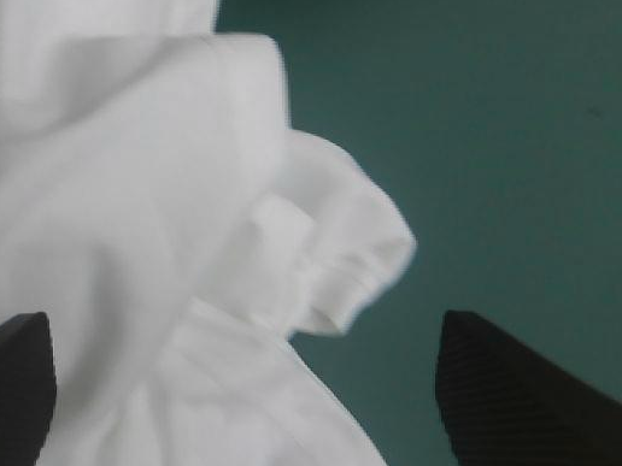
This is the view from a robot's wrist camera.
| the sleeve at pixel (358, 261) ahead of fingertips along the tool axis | 11.3 centimeters |
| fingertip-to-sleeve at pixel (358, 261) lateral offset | Right: 4.8 centimeters |
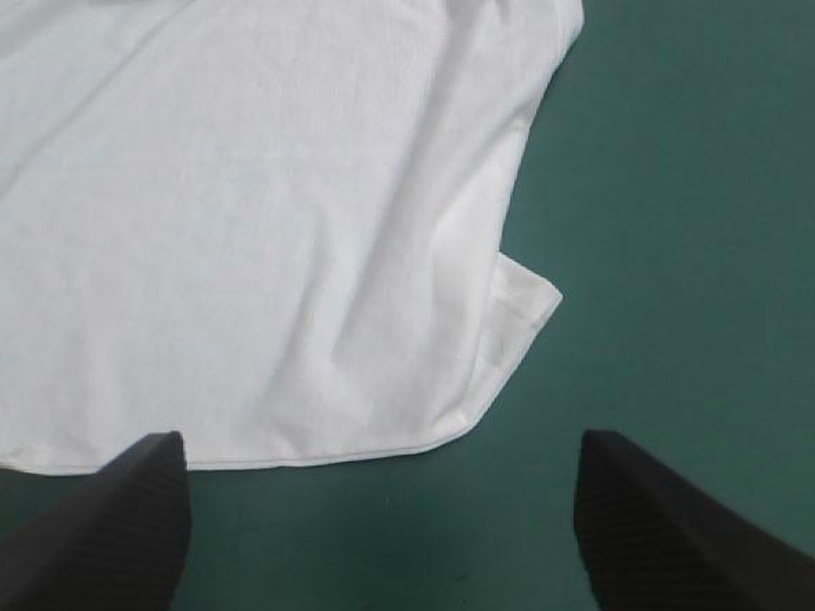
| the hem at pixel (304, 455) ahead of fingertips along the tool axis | 17.8 centimeters |
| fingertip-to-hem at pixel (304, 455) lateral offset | Left: 3.3 centimeters |
